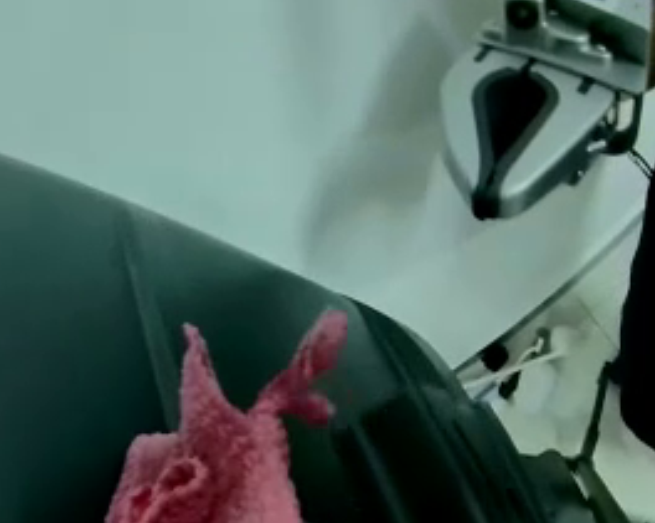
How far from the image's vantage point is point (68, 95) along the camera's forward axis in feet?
0.741

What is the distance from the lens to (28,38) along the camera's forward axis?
189mm

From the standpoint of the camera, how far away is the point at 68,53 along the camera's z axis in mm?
213

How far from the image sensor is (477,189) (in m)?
0.199

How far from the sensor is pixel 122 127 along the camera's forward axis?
0.269m

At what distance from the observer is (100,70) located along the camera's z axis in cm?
23.6

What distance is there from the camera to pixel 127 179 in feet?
0.953
